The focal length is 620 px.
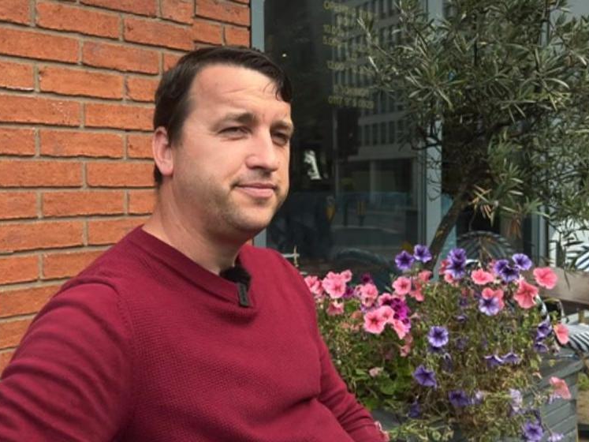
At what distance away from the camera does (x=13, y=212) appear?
83.1 inches

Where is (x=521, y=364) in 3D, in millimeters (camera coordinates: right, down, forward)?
(884, 558, 2433)

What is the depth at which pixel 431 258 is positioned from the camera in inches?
107

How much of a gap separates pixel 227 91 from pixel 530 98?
1653mm

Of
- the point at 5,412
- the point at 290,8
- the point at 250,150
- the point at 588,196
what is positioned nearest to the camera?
the point at 5,412

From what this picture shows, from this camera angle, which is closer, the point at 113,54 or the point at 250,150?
the point at 250,150

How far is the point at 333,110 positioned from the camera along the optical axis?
12.5 feet

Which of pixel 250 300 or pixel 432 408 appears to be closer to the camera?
pixel 250 300

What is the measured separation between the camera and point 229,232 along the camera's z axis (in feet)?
4.51

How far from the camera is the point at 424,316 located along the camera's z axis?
241 cm

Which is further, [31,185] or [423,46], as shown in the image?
[423,46]

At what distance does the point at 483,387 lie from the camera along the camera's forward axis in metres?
2.32

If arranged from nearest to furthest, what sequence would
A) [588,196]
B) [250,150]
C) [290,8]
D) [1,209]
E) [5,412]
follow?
[5,412], [250,150], [1,209], [588,196], [290,8]

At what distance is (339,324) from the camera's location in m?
2.41

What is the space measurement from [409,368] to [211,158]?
1368 mm

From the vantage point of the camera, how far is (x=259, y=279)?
5.22ft

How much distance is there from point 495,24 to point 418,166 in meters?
1.62

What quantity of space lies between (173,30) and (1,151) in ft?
2.84

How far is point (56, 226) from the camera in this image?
222 cm

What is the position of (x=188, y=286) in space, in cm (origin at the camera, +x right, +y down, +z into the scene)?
(-22, 14, 130)

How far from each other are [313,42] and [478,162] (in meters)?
1.29

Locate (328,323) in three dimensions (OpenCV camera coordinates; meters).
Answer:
(0.13, 0.40, 2.44)

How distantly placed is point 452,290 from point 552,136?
35.5 inches
